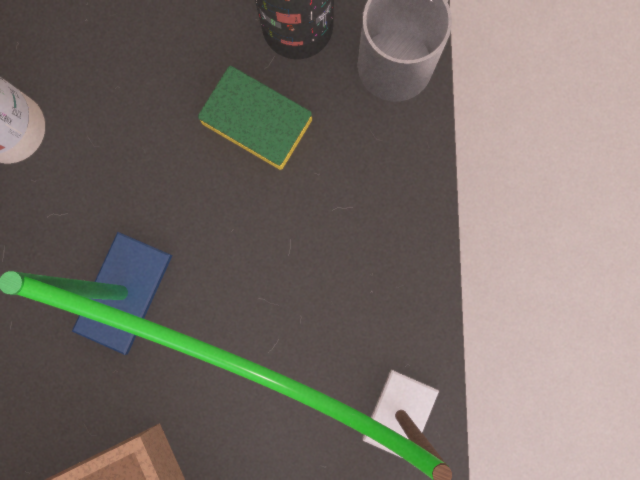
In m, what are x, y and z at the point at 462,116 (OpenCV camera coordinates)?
(0.338, -0.293, 1.677)

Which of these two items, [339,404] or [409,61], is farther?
[409,61]

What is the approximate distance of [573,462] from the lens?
1.595 metres

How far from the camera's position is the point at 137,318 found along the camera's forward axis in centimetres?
51.6

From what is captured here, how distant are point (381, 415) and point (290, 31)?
381 mm

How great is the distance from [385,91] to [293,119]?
0.097 metres

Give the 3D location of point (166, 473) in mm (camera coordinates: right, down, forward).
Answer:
(-143, 217, 659)

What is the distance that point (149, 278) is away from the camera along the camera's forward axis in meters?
0.711

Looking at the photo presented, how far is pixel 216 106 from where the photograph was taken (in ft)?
2.352

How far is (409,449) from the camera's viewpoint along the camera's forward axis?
1.559ft

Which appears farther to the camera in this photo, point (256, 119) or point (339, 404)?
point (256, 119)

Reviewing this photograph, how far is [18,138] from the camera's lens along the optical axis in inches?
27.40

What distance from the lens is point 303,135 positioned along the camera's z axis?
739 millimetres

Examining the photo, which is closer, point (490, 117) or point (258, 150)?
point (258, 150)

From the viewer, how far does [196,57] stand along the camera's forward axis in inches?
29.47

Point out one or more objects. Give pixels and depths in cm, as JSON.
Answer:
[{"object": "sponge", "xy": [255, 117], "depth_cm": 71.5}]

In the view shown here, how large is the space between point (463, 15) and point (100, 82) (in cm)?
117.7

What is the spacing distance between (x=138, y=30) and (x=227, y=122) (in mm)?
149
